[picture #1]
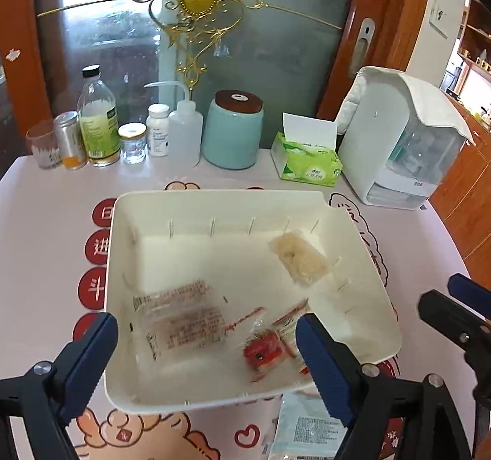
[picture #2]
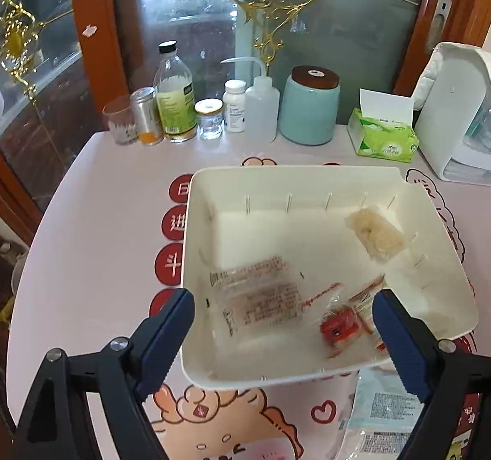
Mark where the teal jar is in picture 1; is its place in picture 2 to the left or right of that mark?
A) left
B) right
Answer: B
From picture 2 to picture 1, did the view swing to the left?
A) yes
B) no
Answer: B
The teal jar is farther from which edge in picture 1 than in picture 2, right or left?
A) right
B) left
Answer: A
